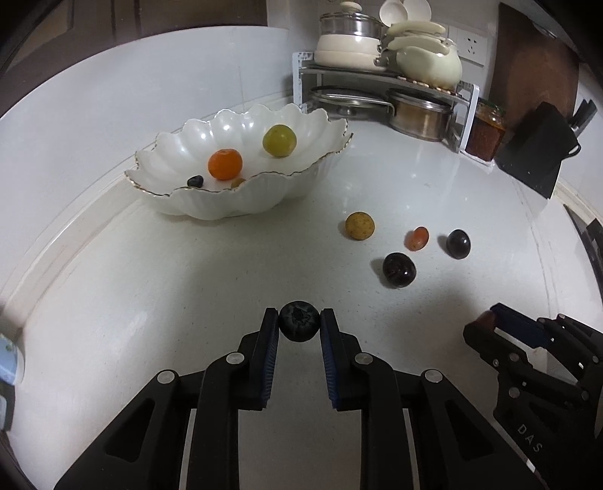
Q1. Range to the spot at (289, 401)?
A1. 0.127 m.

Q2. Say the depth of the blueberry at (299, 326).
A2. 0.114 m.

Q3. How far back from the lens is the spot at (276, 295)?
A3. 0.180 m.

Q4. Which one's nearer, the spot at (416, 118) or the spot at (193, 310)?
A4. The spot at (193, 310).

